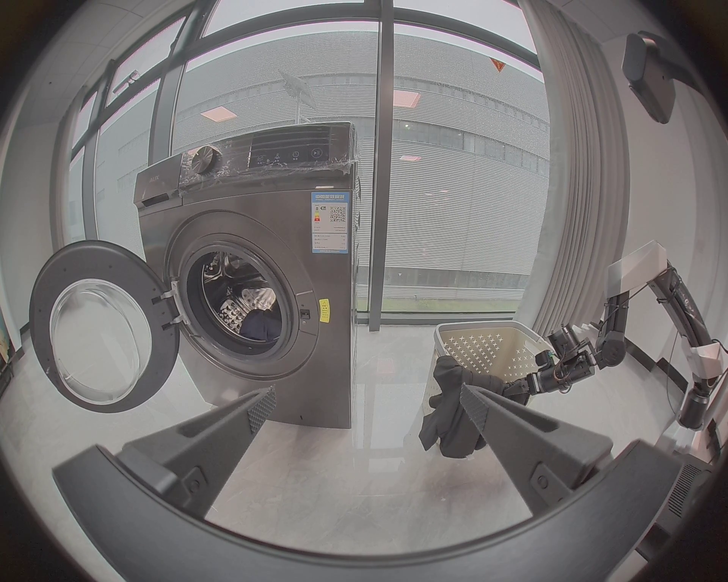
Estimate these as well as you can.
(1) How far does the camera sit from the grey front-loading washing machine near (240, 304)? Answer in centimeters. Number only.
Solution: 54.2
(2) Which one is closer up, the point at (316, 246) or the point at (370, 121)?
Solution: point at (316, 246)
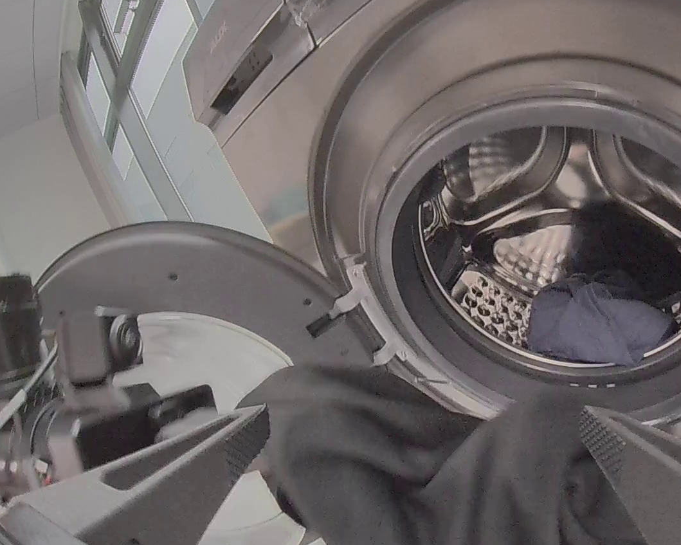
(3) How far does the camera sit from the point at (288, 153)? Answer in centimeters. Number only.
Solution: 30.2
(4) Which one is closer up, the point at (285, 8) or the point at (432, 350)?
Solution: point at (285, 8)
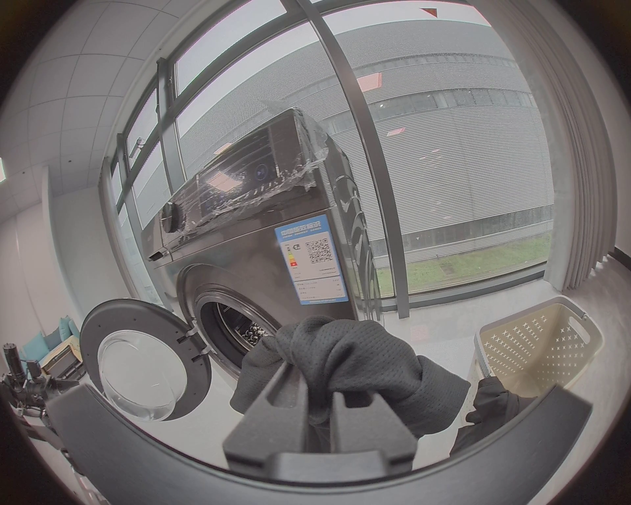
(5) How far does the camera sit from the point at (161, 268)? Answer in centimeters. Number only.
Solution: 37.0
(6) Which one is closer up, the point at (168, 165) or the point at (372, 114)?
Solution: point at (372, 114)
